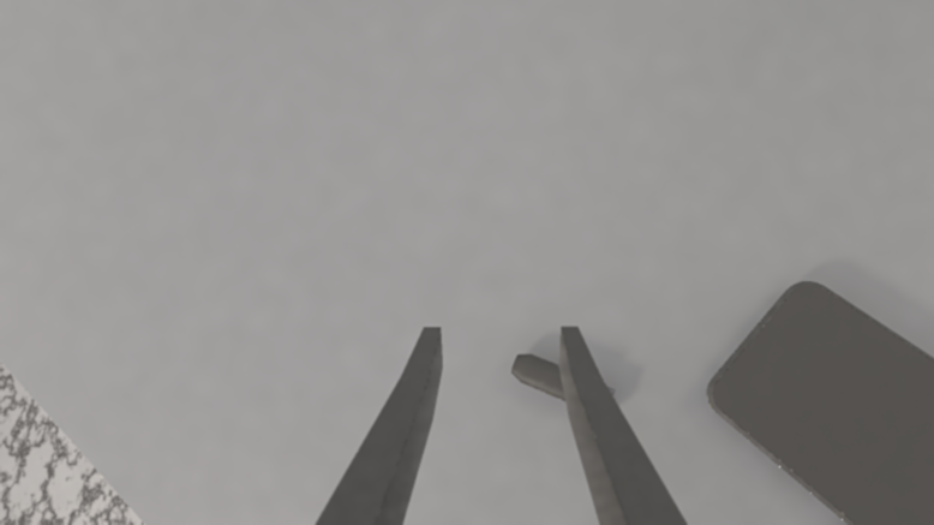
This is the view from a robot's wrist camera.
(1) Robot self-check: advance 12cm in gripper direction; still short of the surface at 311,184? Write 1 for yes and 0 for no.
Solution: 1
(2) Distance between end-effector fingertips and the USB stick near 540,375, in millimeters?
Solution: 98
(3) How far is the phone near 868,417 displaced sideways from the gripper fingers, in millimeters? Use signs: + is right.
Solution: +139
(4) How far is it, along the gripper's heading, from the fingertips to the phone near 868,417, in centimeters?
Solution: 3.4
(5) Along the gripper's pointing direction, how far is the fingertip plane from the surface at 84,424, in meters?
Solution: 0.131
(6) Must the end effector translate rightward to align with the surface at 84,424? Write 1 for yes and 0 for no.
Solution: 0
